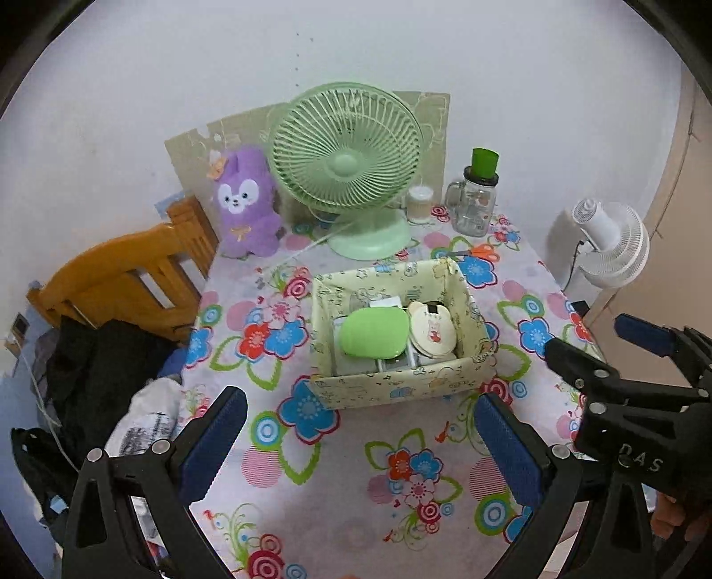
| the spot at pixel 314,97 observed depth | 0.253 metres. |
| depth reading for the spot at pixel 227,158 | 0.432 metres. |
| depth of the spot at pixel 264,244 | 0.517 metres. |
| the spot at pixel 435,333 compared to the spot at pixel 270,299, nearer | The spot at pixel 435,333. |
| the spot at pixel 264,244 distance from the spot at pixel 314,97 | 0.322 metres. |
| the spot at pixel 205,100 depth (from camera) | 0.341 metres. |
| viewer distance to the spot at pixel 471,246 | 0.516 metres. |
